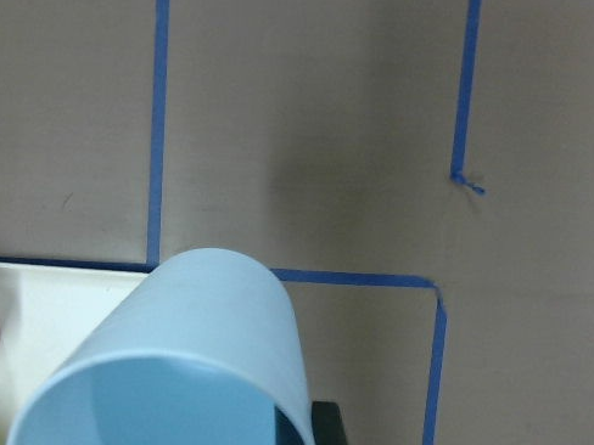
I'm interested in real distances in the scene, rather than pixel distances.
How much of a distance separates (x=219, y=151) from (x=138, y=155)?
0.06 meters

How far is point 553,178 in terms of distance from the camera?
0.47 meters

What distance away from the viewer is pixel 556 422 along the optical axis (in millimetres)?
494

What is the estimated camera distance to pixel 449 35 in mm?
451

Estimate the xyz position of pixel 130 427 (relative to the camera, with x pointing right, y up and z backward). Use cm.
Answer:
(-5.8, -7.1, -19.3)

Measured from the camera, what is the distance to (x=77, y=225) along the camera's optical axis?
1.452 feet

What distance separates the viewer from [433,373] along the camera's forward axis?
0.48 meters

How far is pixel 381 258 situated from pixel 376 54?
0.533 ft

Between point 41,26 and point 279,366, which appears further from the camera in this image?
point 41,26

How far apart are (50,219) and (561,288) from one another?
42.3 cm

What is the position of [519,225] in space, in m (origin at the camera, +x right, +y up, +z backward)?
(0.182, -0.003, -0.472)

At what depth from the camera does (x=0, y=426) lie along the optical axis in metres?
0.45

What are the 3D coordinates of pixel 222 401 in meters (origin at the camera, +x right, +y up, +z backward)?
(-0.026, -0.063, -0.197)

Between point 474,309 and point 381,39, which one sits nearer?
point 381,39

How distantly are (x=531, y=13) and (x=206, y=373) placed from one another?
1.333 feet

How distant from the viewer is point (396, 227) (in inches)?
18.28

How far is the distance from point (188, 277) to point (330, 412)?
0.06 m

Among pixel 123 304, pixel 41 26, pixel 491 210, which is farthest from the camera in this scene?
pixel 491 210

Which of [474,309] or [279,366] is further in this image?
[474,309]

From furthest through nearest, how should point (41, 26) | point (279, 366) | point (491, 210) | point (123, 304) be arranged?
1. point (491, 210)
2. point (41, 26)
3. point (123, 304)
4. point (279, 366)

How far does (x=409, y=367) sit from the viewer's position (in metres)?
0.48

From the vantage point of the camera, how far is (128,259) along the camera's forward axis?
0.45 m
